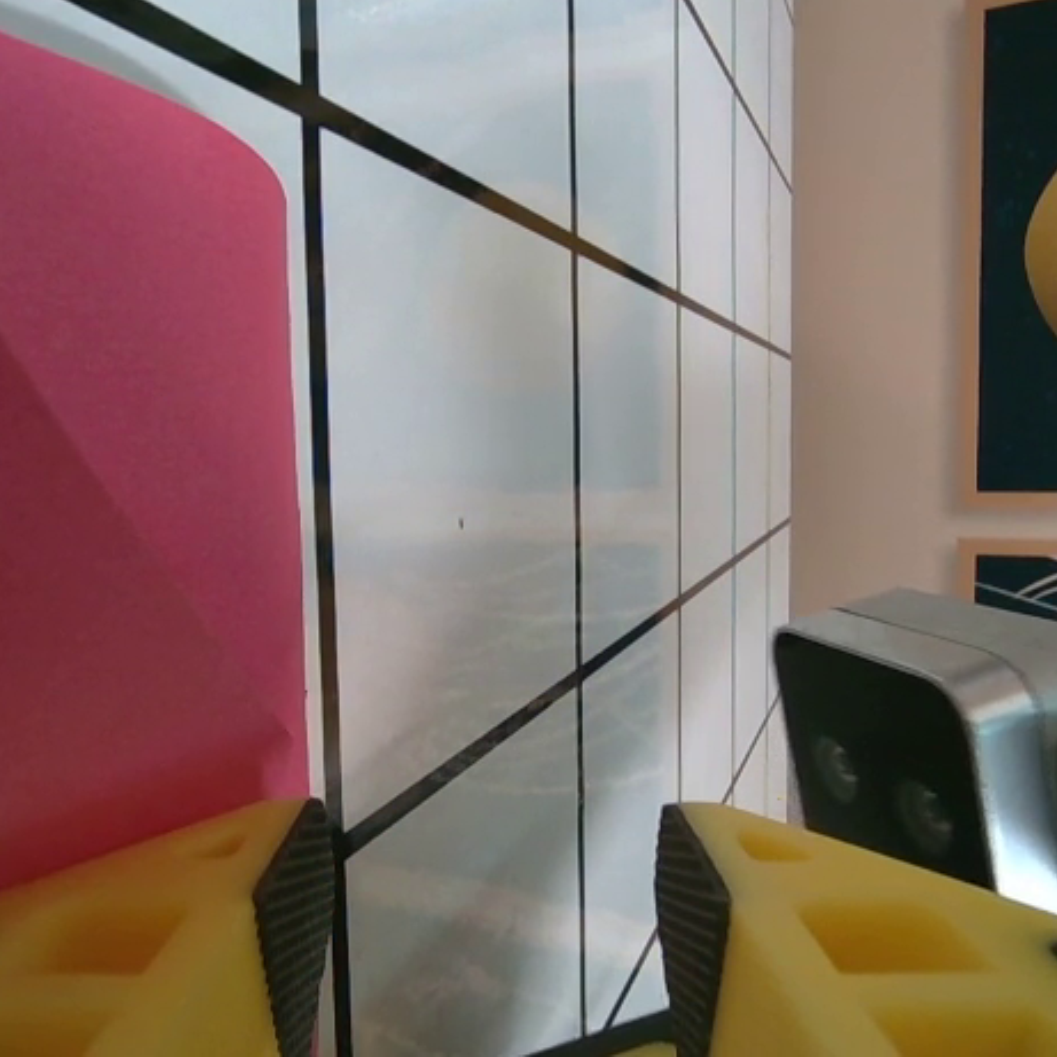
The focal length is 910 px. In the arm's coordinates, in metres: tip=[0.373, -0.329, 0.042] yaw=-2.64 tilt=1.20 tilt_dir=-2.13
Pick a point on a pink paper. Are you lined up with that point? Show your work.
Pink paper: pixel (28, 507)
Spot straight below the gripper: (244, 802)
Gap right in the picture: about -0.029 m
Gap up in the picture: about 0.034 m
Picture right, in the arm's axes = (cos(yaw), sin(yaw)) = (cos(-2.64), sin(-2.64)) = (-0.877, -0.481)
Picture up, in the arm's axes = (-sin(yaw), cos(yaw)) = (0.481, -0.877)
Move = gap right * picture right + gap up * picture up = -0.029 * (-0.877, -0.481) + 0.034 * (0.481, -0.877) = (0.042, -0.016) m
Goal = tip + move = (0.373, -0.329) + (0.042, -0.016) = (0.415, -0.345) m
Length of the move = sqrt(0.042^2 + (-0.016)^2) = 0.045 m
Lined up (within 0.02 m)? 0.045 >= 0.02, so no
